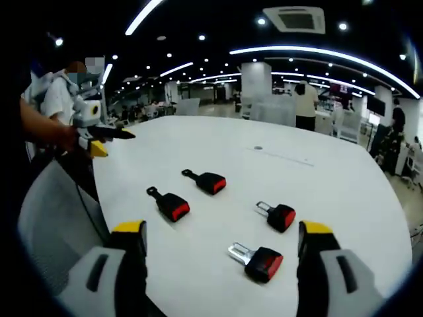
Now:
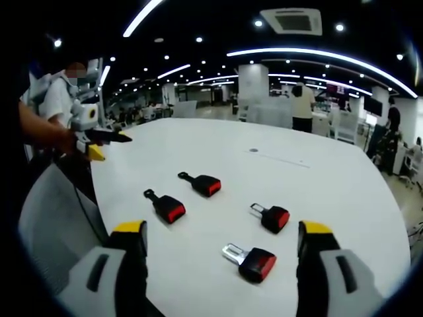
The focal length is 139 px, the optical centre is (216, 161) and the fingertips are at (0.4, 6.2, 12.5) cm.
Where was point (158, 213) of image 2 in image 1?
[162, 211]
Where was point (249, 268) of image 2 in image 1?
[256, 267]
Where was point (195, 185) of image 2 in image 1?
[200, 182]
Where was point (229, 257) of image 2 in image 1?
[234, 257]
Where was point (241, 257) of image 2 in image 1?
[247, 256]
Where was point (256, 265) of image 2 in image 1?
[263, 264]
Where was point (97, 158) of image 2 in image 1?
[100, 155]
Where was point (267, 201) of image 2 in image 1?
[272, 199]
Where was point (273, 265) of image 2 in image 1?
[279, 265]
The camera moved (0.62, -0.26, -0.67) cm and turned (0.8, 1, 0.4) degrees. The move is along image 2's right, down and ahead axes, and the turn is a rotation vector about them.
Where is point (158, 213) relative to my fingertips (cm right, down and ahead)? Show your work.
In image 1: (162, 211)
Lens distortion: too large to triangulate
Estimated depth ~ 27.5 cm
Right of the camera ~ -12.9 cm
Down from the camera ~ 11.6 cm
Offset = (right, down, depth) - fingertips = (-12.9, 11.6, 27.5) - (0.4, 6.2, 12.5) = (-13.3, 5.4, 15.0) cm
Would closing now pinch that exact spot? no
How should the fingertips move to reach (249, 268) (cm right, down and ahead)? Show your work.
In image 1: (256, 267)
Lens distortion: too large to triangulate
Estimated depth ~ 15.2 cm
Right of the camera ~ 4.7 cm
Down from the camera ~ 15.3 cm
Offset = (right, down, depth) - fingertips = (4.7, 15.3, 15.2) - (0.4, 6.2, 12.5) = (4.3, 9.1, 2.7) cm
Would closing now pinch that exact spot? no
